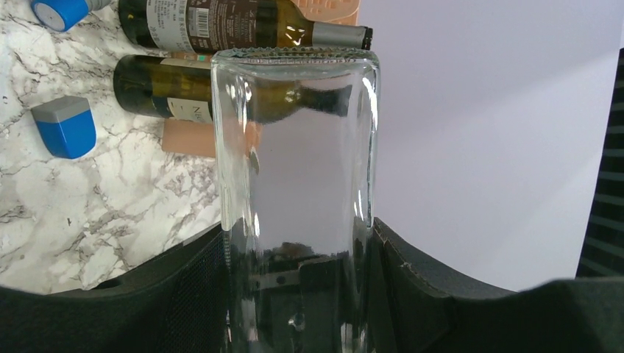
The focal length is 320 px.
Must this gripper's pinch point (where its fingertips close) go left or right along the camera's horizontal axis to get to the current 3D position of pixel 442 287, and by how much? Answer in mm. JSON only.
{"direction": "right", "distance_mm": 34}

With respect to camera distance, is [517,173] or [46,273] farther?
[517,173]

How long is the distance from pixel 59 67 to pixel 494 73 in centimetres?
88.4

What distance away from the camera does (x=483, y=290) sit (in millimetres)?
61

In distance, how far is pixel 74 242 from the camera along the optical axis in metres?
0.341

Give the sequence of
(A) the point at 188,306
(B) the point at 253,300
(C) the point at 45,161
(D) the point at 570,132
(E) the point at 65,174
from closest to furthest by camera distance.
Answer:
(A) the point at 188,306 → (B) the point at 253,300 → (C) the point at 45,161 → (E) the point at 65,174 → (D) the point at 570,132

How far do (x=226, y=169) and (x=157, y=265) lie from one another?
0.034 meters

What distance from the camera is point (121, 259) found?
0.426 m

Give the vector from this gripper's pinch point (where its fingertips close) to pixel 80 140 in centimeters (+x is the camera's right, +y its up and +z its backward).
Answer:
(-21.9, 5.8, -15.5)

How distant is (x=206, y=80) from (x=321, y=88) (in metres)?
0.308

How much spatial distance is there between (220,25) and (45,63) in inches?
6.56

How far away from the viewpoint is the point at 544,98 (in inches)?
31.45

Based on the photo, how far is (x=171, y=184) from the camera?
1.759 feet

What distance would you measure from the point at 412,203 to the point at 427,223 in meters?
0.072

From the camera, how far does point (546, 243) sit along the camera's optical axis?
86.3 centimetres

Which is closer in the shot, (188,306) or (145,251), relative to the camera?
(188,306)

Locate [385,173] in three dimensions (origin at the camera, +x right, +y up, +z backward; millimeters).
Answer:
(195, 19, -877)

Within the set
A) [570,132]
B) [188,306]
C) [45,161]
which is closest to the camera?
[188,306]

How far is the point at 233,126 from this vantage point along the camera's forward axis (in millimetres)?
97

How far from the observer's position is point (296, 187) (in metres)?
0.103

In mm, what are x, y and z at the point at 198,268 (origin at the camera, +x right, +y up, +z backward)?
(-32, -24, -87)

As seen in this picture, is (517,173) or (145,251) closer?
(145,251)

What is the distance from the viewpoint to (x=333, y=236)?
0.356 feet

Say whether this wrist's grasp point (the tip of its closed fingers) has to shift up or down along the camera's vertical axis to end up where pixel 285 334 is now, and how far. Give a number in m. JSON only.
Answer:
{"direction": "down", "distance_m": 0.037}

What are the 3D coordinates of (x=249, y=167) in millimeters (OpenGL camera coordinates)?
(-21, 4, -100)

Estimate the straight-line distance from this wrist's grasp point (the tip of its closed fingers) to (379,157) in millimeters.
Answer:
751
